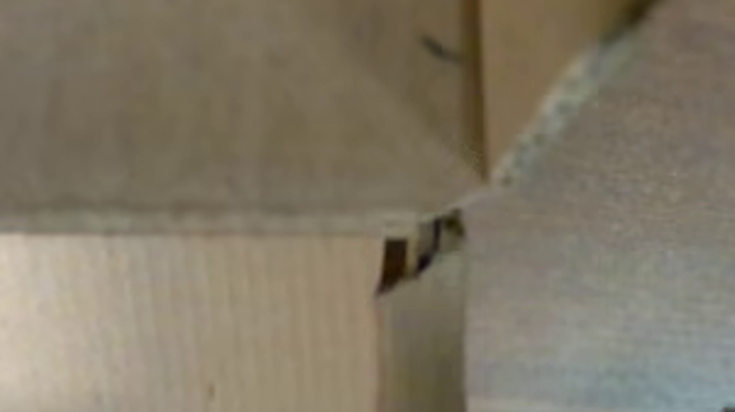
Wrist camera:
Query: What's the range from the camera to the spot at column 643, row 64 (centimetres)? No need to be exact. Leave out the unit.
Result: 28
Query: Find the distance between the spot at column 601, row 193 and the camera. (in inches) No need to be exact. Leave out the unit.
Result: 11
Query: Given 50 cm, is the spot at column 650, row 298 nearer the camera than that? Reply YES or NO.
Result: YES
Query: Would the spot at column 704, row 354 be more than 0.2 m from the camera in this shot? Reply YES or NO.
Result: YES
